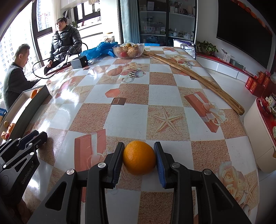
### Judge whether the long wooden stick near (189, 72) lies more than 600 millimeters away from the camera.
No

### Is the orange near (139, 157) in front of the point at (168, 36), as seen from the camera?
Yes

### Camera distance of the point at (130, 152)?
~96 millimeters

